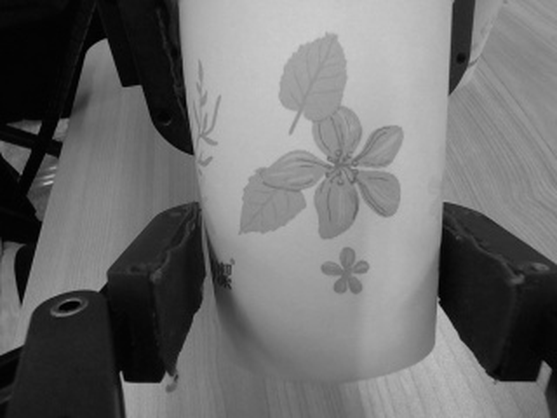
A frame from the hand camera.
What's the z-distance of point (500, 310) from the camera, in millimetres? 68
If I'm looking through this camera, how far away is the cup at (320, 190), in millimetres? 68
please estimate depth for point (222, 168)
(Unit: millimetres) 74
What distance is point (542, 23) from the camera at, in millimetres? 309
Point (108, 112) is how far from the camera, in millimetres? 334
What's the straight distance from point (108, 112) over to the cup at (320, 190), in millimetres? 319
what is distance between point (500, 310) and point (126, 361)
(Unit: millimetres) 70
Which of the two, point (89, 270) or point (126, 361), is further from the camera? point (89, 270)
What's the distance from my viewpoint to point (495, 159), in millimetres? 232
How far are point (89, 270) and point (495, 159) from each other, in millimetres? 260
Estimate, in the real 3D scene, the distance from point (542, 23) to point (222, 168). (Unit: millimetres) 360
